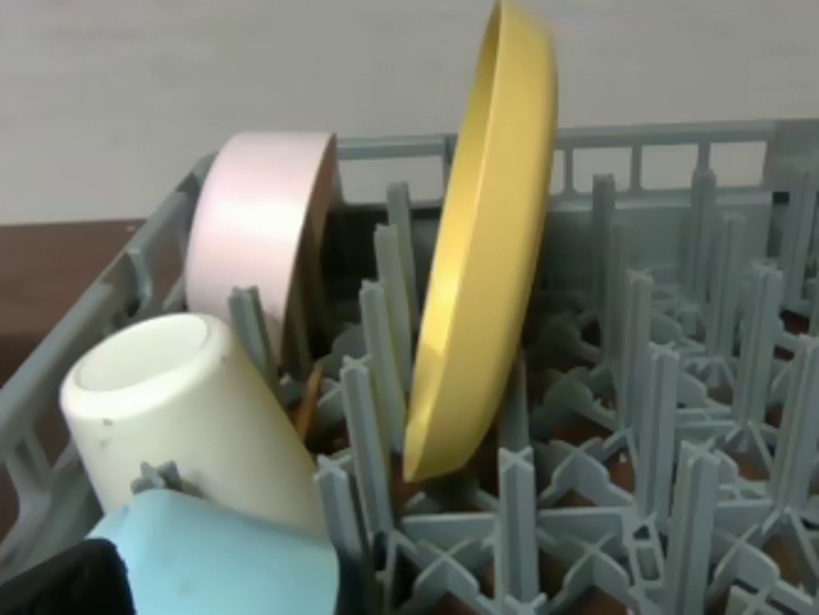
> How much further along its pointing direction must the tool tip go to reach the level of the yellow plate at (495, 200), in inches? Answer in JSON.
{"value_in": 5.7}
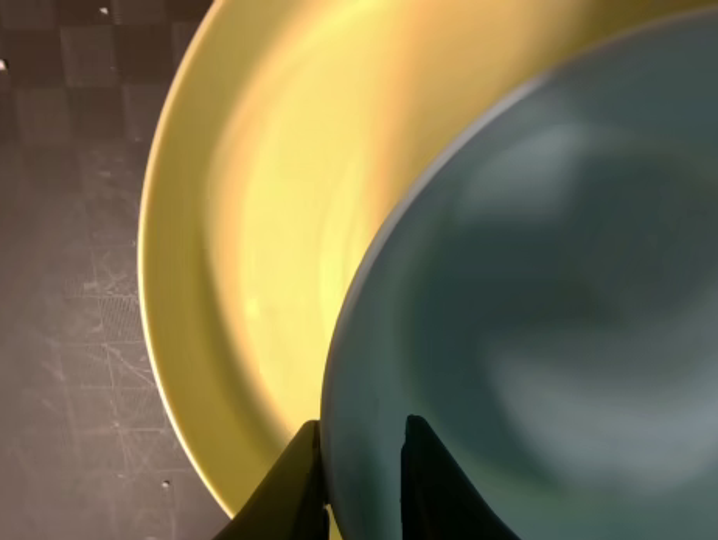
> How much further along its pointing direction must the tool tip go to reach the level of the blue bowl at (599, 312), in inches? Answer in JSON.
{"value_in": 1.1}
